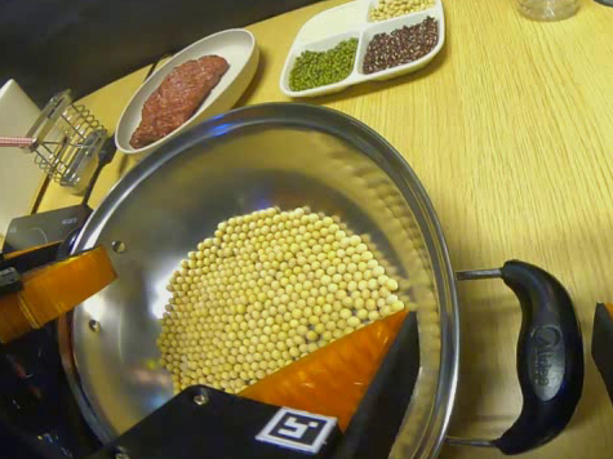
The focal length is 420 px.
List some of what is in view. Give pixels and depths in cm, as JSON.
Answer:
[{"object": "pot", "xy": [247, 163], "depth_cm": 26.9}]

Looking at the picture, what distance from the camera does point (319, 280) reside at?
0.238m

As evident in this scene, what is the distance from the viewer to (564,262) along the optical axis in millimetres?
179

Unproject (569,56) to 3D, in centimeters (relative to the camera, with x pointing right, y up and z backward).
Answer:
(18.7, 14.5, -23.3)

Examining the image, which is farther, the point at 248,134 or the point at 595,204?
the point at 248,134

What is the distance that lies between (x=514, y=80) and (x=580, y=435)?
264 millimetres

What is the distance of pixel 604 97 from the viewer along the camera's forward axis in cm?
20.3

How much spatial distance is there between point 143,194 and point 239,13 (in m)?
0.363

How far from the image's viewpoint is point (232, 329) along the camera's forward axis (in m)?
0.254

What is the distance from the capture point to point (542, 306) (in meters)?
0.124

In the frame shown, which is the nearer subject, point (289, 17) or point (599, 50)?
point (599, 50)

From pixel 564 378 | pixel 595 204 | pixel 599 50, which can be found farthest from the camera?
pixel 599 50

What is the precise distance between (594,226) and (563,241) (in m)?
0.020

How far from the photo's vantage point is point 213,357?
0.829 ft

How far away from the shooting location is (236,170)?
0.905ft

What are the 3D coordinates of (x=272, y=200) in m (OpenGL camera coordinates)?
(-0.023, 0.021, -0.278)

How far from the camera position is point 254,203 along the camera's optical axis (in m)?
0.286

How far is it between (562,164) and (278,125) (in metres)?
0.168
